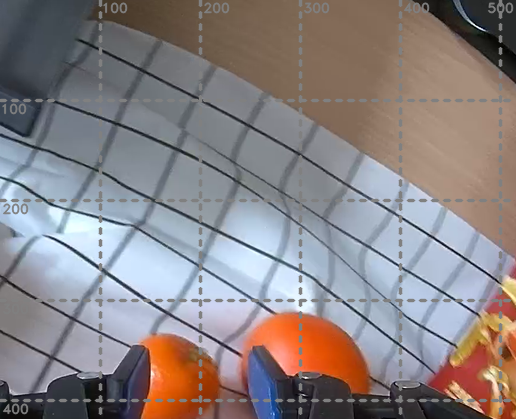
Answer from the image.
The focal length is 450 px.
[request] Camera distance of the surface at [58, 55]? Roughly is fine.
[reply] ~8 in
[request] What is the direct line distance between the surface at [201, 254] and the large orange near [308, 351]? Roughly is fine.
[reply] ~4 in
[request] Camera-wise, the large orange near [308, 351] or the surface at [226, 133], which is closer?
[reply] the large orange near [308, 351]
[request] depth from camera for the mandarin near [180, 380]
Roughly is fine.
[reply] ~8 in
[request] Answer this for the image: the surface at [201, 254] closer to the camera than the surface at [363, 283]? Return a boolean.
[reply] true
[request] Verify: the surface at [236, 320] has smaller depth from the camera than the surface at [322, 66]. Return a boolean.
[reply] true
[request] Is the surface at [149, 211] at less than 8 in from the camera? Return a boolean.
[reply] false
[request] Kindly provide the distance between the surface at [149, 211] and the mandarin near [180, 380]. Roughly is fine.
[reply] ~6 in
